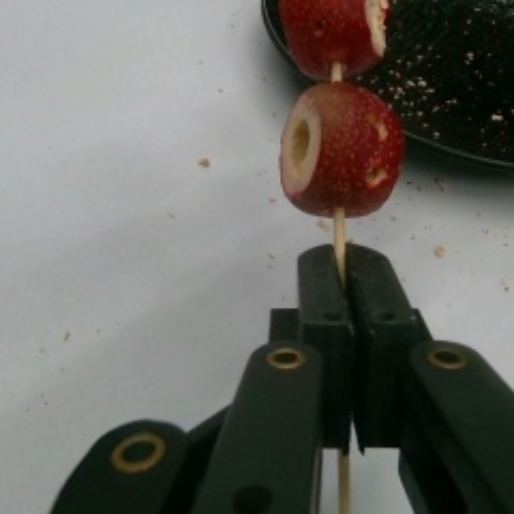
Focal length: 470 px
If you stood in front of the camera looking at it, would the cored red fruit at (343, 135) be on your left?
Answer:
yes
Hit the cored red fruit at (343, 135) from its right side, as seen in the image: would it move toward the picture's middle?
Answer:
yes
